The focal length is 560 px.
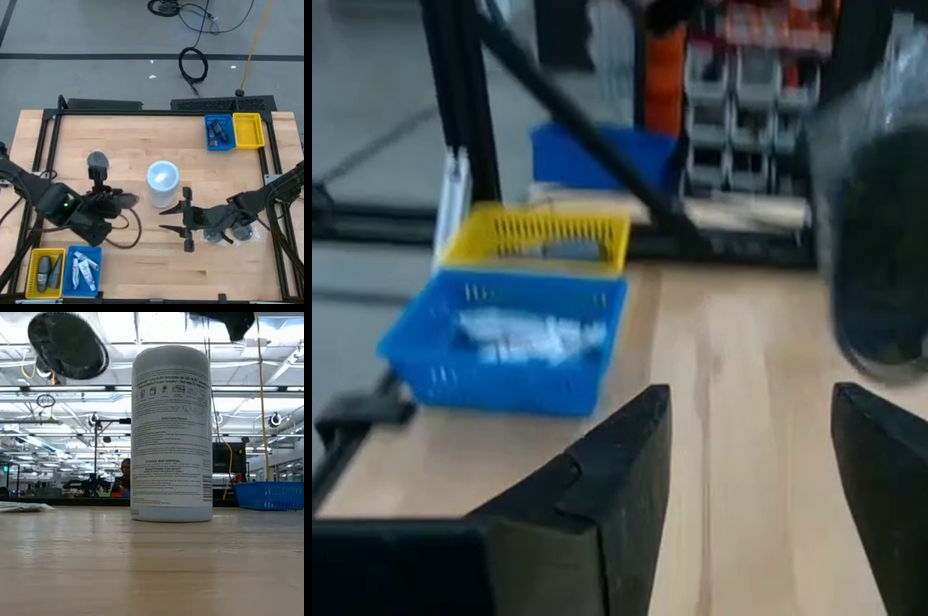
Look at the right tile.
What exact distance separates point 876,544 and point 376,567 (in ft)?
0.238

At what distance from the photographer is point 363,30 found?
5884mm

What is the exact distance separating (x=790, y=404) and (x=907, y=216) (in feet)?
0.808

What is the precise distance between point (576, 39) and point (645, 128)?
196.0cm

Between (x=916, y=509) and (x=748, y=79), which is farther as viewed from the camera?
(x=748, y=79)

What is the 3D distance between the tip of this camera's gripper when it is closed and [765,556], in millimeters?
244

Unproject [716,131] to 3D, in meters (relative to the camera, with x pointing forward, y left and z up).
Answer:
(2.191, -0.394, 0.715)

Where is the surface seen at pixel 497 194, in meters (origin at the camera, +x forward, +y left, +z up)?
(0.566, 0.118, 0.112)

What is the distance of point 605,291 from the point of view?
0.455 m

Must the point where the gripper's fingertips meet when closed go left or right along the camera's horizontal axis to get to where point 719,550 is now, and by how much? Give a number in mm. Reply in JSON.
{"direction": "right", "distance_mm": 33}

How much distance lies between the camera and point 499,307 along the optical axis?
0.474m

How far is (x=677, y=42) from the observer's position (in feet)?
7.313

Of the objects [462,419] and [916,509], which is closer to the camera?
[916,509]

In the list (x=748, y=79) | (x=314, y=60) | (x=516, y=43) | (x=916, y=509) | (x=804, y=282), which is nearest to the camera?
(x=916, y=509)

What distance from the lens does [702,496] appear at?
344 mm

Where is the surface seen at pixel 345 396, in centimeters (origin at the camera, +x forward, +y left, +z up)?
(42.0, 19.3, -6.3)

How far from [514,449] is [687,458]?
11.7cm

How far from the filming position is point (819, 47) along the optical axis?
190.0 cm

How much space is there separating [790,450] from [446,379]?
0.241 meters

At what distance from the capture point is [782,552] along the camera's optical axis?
310mm

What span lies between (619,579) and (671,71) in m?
2.484

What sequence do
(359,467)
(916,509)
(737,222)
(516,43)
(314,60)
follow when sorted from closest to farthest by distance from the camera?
1. (916,509)
2. (359,467)
3. (516,43)
4. (737,222)
5. (314,60)

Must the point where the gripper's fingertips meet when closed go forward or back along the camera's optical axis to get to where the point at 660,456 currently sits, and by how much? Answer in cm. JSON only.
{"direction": "back", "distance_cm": 2.2}

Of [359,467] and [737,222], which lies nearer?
[359,467]

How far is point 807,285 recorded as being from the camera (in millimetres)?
548

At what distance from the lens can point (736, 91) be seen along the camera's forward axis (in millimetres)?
2073

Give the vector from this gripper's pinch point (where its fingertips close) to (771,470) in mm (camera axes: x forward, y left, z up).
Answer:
(252, -76, -90)
